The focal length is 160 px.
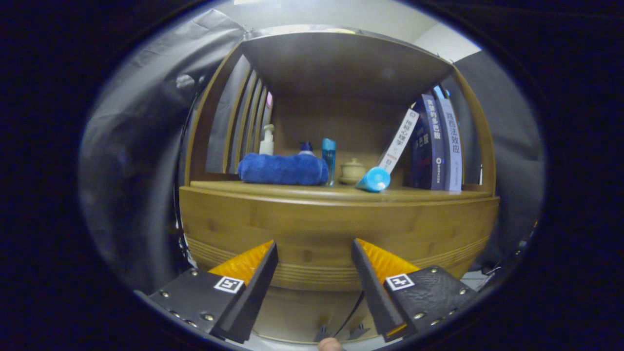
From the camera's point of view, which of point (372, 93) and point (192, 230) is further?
point (372, 93)

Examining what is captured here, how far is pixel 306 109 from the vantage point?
1.708 ft

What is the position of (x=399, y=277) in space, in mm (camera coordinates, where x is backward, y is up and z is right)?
(-68, -65, 49)

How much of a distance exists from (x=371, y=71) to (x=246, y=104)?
363 mm

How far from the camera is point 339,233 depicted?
0.155m

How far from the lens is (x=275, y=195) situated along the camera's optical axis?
168 mm

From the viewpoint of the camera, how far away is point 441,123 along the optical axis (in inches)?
10.24

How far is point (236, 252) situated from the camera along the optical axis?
155 millimetres

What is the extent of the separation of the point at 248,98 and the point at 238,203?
33.0 centimetres

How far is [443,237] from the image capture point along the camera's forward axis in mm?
153

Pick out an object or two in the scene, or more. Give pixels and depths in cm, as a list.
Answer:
- towel (282, 169): 27.5 cm
- bench (438, 195): 16.8 cm
- drawer (336, 229): 15.5 cm

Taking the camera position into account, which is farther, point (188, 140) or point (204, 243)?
point (188, 140)

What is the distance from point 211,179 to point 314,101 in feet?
1.555

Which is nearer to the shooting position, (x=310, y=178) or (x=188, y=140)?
(x=188, y=140)

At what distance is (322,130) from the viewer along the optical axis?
1.703 feet

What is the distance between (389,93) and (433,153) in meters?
0.333

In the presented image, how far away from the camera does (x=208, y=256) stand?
154mm

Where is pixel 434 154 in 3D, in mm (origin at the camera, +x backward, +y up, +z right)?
(-277, 69, 263)
